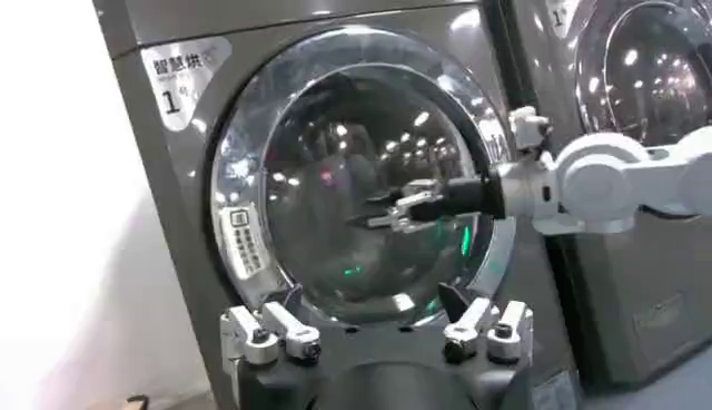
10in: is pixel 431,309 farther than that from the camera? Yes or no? yes
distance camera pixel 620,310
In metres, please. around 0.772m
